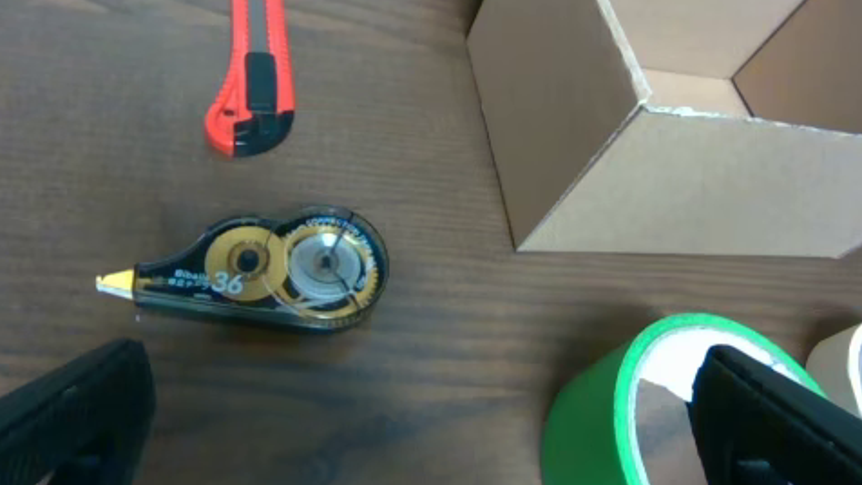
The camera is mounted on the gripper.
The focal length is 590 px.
1. Break down the path from the hand to the green roll located at (589, 464) into its three gripper-frame parts. Report lengths in metres.
0.053 m to the right, 0.089 m down and 0.051 m forward, relative to the hand.
2. How much farther forward along the tool axis is the box located at (654, 138) than the fingertips? Report lengths in metres.
Something like 0.116 m.
3. left or right of the gripper, the box located at (654, 138)?
From what I can see, right.
